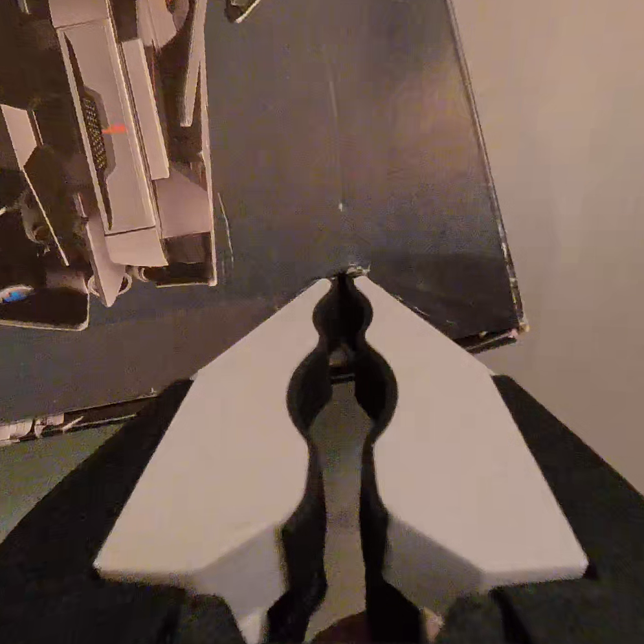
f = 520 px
closer to viewer the surface at column 641, row 544 vs the surface at column 147, row 34	The surface at column 641, row 544
the surface at column 245, row 70 observed depth	14 cm
the surface at column 61, row 37 depth value	14 cm
depth of the surface at column 558, row 173	19 cm
depth reading for the surface at column 565, row 437	8 cm
